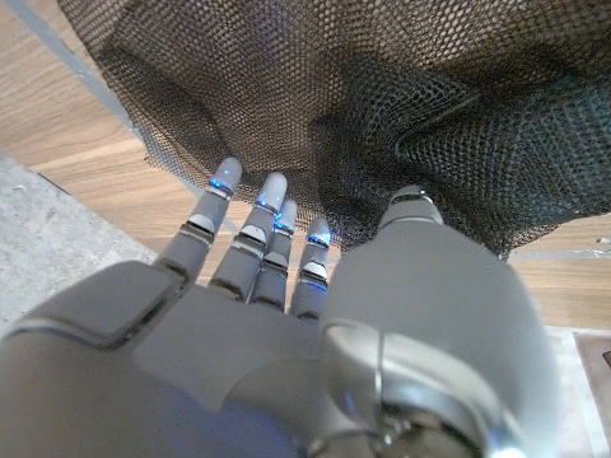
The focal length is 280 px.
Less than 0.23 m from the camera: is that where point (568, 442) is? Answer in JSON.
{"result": false}
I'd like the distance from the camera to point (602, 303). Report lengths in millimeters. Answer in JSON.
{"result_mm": 432}
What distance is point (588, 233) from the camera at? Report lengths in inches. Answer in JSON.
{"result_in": 12.3}
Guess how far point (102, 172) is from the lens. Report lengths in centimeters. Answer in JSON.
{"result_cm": 36.3}
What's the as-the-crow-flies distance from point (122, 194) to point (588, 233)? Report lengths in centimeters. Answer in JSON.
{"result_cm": 56.9}
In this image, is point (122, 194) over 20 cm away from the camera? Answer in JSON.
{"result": true}
